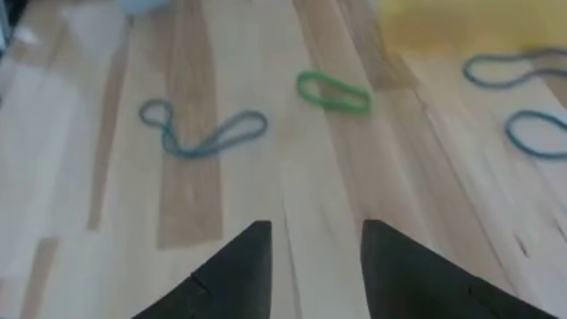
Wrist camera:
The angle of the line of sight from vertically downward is 41 deg.
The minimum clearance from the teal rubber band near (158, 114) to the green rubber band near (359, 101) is 0.039m.
